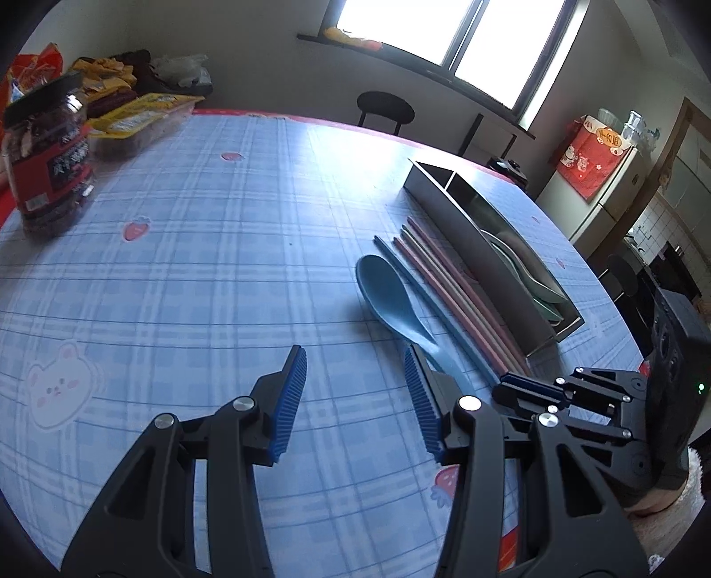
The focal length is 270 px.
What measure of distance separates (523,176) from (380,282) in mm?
1448

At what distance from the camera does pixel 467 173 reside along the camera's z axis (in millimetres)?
535

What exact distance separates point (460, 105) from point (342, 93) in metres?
0.649

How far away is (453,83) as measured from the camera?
3.526 ft

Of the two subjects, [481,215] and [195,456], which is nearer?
[195,456]

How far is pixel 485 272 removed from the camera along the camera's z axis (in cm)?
25.4

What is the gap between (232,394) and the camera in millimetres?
126

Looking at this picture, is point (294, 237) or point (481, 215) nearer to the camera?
point (294, 237)

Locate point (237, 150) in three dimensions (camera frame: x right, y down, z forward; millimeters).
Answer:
(-151, -171, 295)

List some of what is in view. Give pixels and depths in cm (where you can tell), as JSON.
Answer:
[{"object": "metal divided tray", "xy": [453, 209], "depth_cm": 28.0}, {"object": "blue spoon", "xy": [391, 303], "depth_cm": 19.1}, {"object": "snack jar", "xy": [49, 165]}]

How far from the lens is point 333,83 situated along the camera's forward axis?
3.119 ft

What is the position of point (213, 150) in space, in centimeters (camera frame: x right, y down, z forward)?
(-17.9, -17.0, 28.1)

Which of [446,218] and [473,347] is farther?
[446,218]

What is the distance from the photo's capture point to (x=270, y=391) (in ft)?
0.279

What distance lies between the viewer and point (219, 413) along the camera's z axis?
6.9 cm

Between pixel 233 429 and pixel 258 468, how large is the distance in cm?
6.6

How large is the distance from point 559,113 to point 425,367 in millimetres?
2179

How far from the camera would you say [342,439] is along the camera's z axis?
0.129 metres
